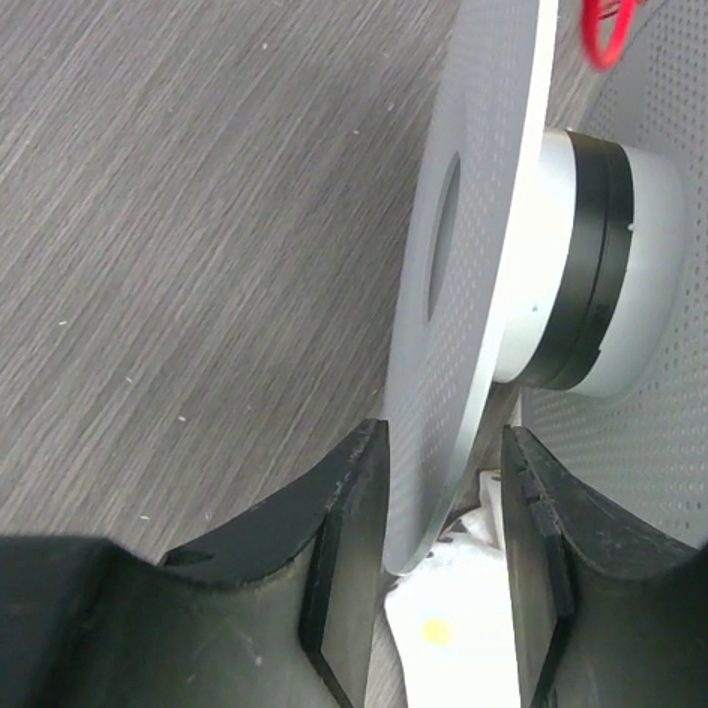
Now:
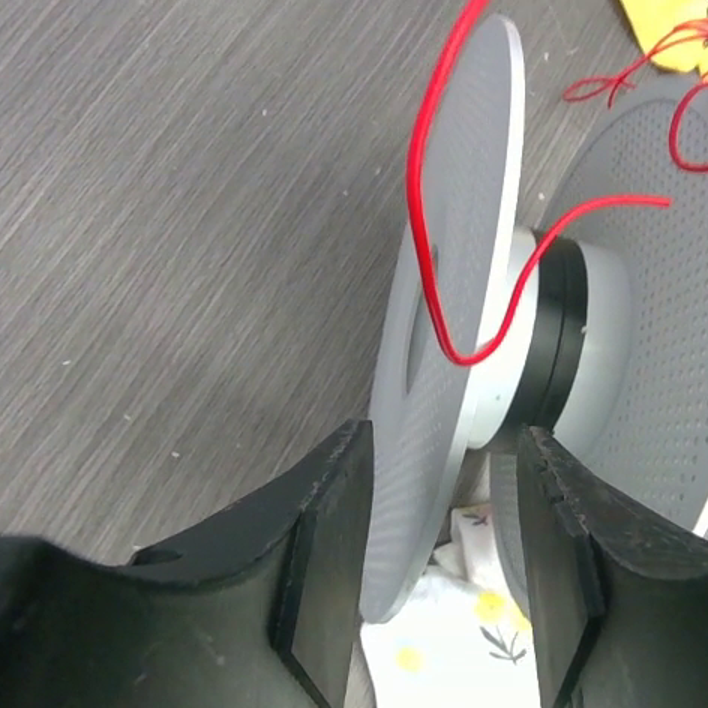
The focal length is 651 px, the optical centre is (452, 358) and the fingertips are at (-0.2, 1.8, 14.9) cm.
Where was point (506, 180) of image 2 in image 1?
[533, 80]
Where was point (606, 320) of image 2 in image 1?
[655, 231]
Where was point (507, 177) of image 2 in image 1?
[535, 76]
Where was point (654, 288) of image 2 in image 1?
out of view
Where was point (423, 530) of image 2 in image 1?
[440, 490]
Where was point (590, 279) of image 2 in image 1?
[635, 184]
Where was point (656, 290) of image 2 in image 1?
out of view
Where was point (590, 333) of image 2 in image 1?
[636, 247]
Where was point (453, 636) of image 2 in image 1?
[482, 607]
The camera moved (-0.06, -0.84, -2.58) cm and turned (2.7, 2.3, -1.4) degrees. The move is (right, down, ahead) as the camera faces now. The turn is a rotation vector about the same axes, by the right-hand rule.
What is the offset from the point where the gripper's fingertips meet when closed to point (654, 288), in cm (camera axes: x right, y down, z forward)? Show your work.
Match in image 1: out of view, so can't triangulate
Depth by eye ≈ 18.8 cm
Right of the camera = (x − centre x) × depth / focal length = (654 − 452) × 18.8 / 651 = 5.8 cm
Down from the camera = (y − centre y) × depth / focal length = (288 − 358) × 18.8 / 651 = -2.0 cm
From the fingertips = (right, down, depth) − fingertips = (5.8, -2.0, 18.8) − (-0.2, 1.8, 14.9) = (6.0, -3.8, 3.9) cm
Is that point where the fingertips would close? no
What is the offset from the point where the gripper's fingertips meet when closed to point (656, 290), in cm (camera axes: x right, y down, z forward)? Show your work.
Match in image 1: out of view, so can't triangulate
Depth by eye ≈ 18.7 cm
Right of the camera = (x − centre x) × depth / focal length = (656 − 452) × 18.7 / 651 = 5.9 cm
Down from the camera = (y − centre y) × depth / focal length = (290 − 358) × 18.7 / 651 = -2.0 cm
From the fingertips = (right, down, depth) − fingertips = (5.9, -2.0, 18.7) − (-0.2, 1.8, 14.9) = (6.1, -3.8, 3.8) cm
Is that point where the fingertips would close? no
